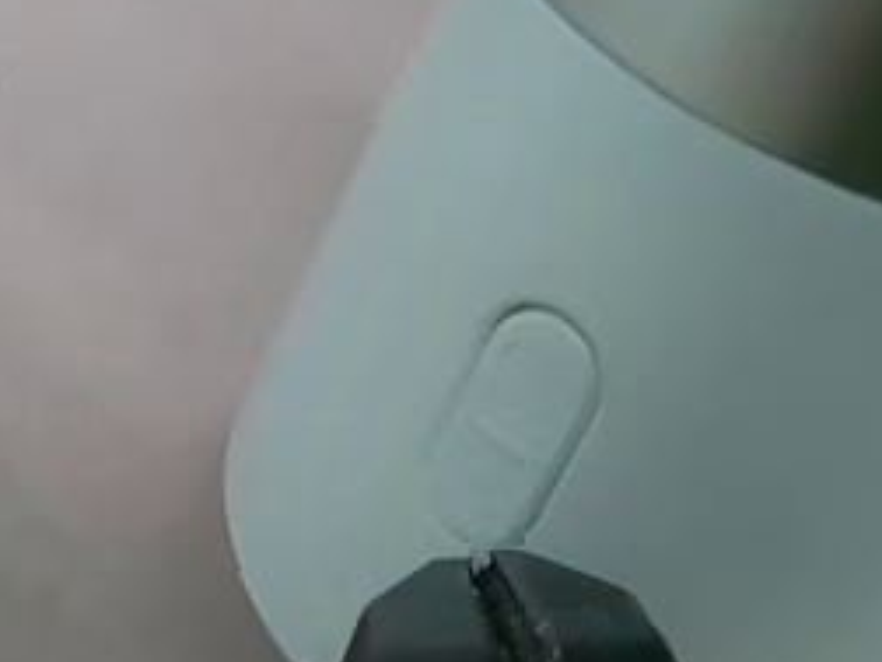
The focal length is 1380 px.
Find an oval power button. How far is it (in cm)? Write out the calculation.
Position in the image: (512, 411)
Edges: (455, 536), (568, 322)
Apparent size = sqrt((568 - 455)^2 + (536 - 322)^2) = 242 px
Real size: about 1.9 cm
Distance from the camera = focal length * real size / apparent size = 1380 * 1.9 / 242 = 10.8 cm
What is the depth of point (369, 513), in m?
0.116
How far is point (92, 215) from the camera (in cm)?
18.6
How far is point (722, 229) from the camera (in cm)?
9.5
